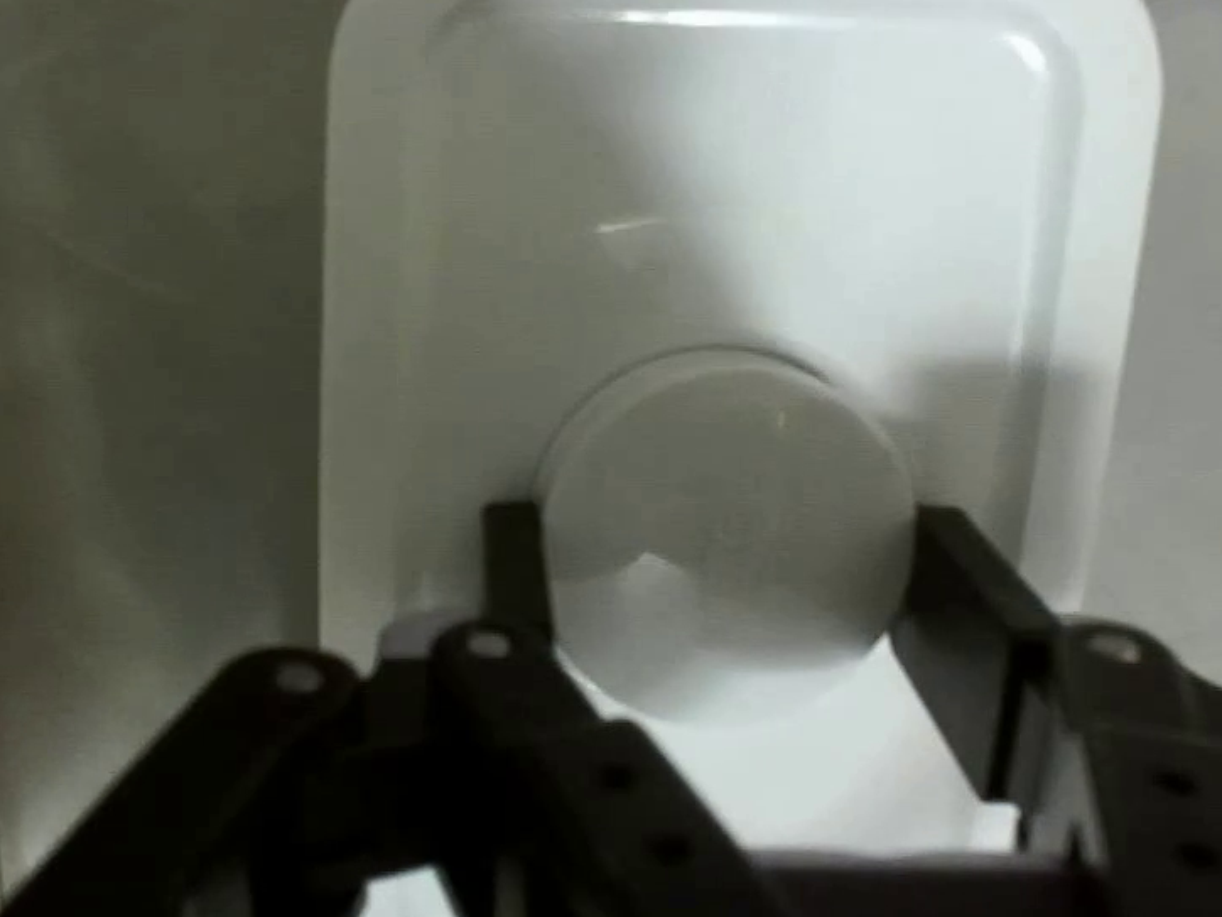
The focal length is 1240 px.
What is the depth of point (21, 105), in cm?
20.9
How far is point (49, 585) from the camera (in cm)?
21.7
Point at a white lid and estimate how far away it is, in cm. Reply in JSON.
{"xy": [743, 200], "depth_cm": 16.3}
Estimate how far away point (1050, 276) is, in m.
0.168
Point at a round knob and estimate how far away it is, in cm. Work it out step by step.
Location: (728, 522)
Edge pixels: (702, 351), (756, 714)
Size in pixels = √((756 − 702)² + (714 − 351)²) = 367 px
True size ≈ 5.1 cm
Distance from the camera = focal length × true size / size in pixels = 1240 × 5.1 / 367 = 17.2 cm
